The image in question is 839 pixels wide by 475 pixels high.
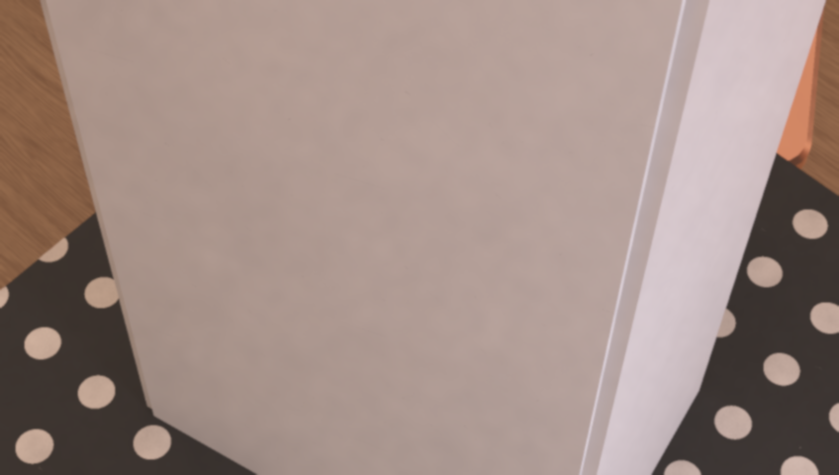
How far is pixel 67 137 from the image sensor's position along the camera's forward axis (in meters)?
2.29

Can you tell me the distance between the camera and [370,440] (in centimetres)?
98.9

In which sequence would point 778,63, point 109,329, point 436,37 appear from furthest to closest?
point 109,329, point 778,63, point 436,37

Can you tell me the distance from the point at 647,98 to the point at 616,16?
0.126ft

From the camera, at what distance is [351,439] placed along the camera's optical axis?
1003 mm

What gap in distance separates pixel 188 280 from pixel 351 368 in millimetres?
105

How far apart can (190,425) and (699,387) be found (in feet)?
1.12

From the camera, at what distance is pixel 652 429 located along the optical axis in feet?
3.34

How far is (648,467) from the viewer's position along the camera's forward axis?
1.10 metres

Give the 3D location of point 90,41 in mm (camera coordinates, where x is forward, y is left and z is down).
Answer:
(803, 151, -90)

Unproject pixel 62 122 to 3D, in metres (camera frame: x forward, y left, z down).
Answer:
(2.305, 0.471, -0.152)

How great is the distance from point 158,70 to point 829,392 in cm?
57.8

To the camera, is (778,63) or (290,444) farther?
(290,444)

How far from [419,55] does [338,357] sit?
291mm

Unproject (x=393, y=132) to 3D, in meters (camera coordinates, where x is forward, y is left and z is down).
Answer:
(0.722, 0.011, -0.044)

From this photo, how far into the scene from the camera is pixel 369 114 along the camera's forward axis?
721 millimetres

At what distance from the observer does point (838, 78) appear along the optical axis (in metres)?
2.36

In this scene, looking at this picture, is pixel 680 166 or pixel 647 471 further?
pixel 647 471

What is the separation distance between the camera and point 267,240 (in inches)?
34.00

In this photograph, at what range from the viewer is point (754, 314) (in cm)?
120.4

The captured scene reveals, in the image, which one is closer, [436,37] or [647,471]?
[436,37]

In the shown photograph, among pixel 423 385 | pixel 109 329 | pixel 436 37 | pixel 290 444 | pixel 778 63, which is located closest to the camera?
pixel 436 37

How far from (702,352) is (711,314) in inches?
2.52
